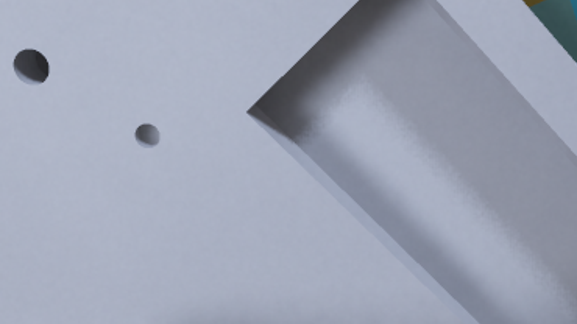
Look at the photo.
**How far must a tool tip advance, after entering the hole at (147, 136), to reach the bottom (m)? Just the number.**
0.004

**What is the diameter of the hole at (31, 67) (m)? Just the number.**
0.009

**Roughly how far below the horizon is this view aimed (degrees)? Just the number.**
72

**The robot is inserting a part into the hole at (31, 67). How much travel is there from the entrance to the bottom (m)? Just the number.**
0.013

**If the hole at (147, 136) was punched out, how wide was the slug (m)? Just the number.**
0.006

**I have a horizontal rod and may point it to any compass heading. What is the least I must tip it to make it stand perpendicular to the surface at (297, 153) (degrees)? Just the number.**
4

